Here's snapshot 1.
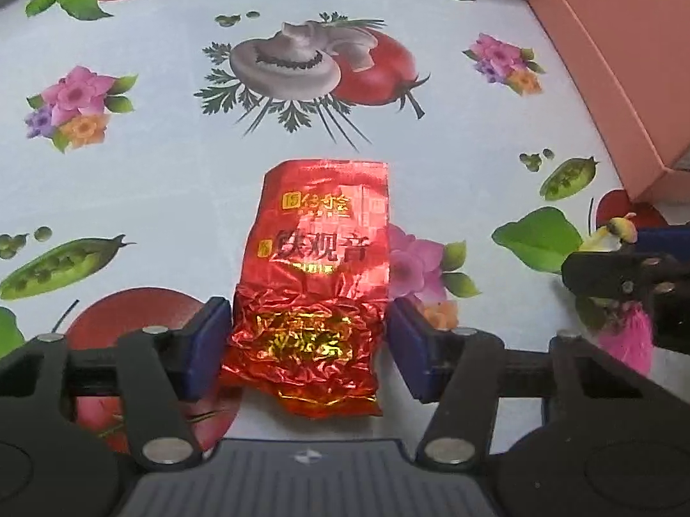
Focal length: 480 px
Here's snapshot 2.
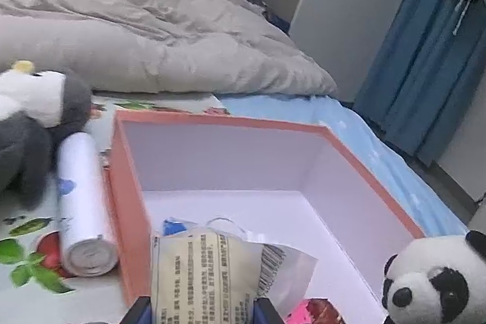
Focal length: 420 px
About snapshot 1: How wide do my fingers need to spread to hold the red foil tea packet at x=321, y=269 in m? 0.051
